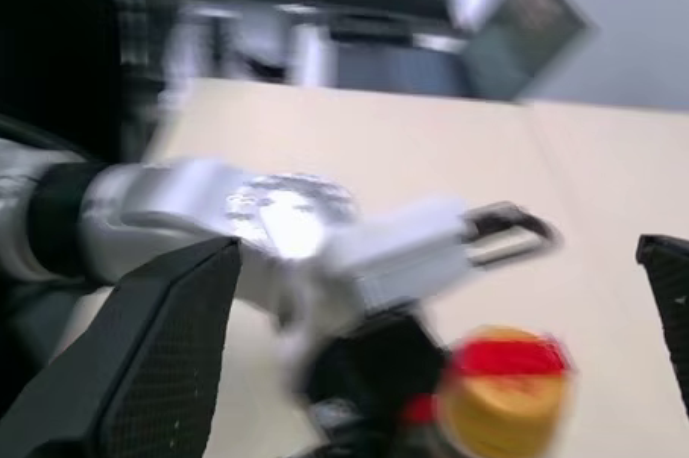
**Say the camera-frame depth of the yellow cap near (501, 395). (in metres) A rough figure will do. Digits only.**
0.15

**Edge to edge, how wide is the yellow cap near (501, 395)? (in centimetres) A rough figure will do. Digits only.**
3

